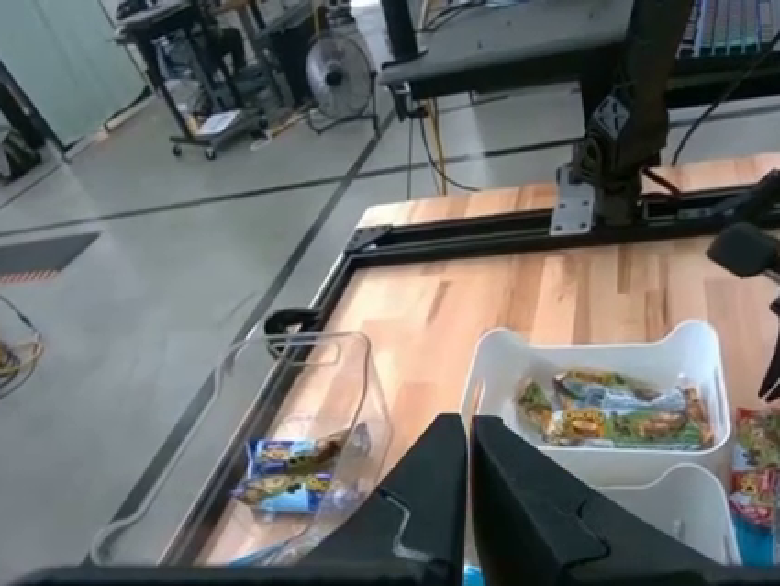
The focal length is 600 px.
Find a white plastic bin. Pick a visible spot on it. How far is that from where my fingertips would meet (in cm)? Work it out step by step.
Where the fingertips would meet: pixel (465, 440), depth ≈ 11.0 cm
White plastic bin: pixel (668, 359), depth ≈ 50.4 cm
Forward = object depth - fingertip depth = 50.4 - 11.0 = 39.4 cm
Right of the fingertips ≈ 21.0 cm
Down from the fingertips ≈ 0.1 cm
Distance = √(forward² + right² + down²) = √(39.4² + 21.0² + 0.1²) = 44.6 cm
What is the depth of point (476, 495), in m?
0.093
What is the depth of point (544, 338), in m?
0.632
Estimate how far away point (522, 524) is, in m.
0.069
